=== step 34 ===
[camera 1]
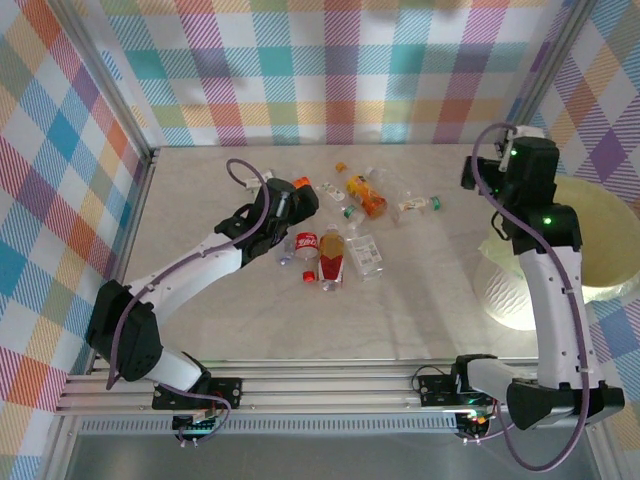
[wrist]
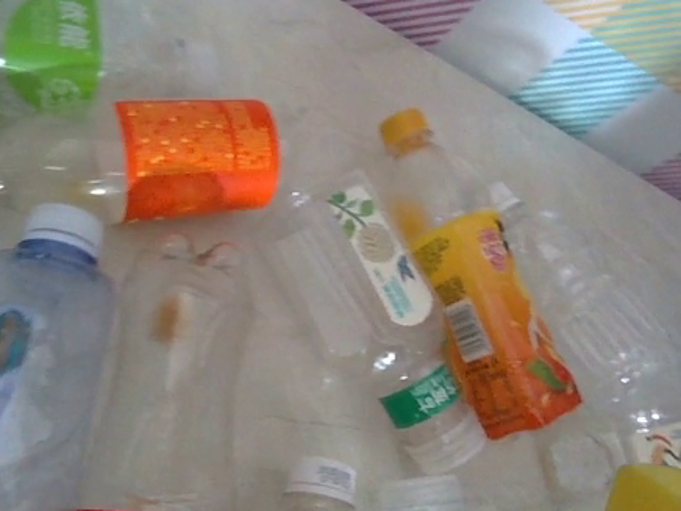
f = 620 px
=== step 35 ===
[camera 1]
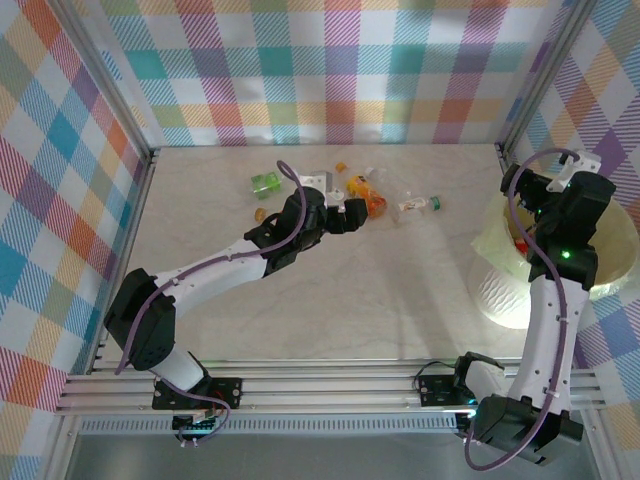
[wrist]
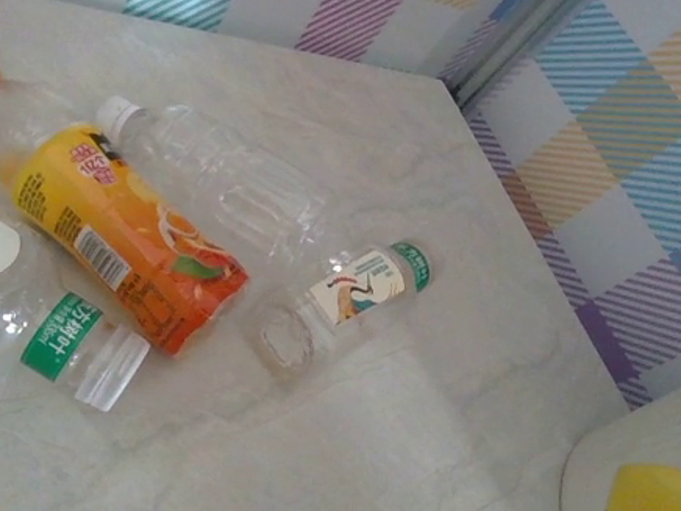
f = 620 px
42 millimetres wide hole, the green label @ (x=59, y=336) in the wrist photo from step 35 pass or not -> yes
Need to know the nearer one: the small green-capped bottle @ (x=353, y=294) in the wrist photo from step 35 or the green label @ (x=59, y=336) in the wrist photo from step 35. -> the green label
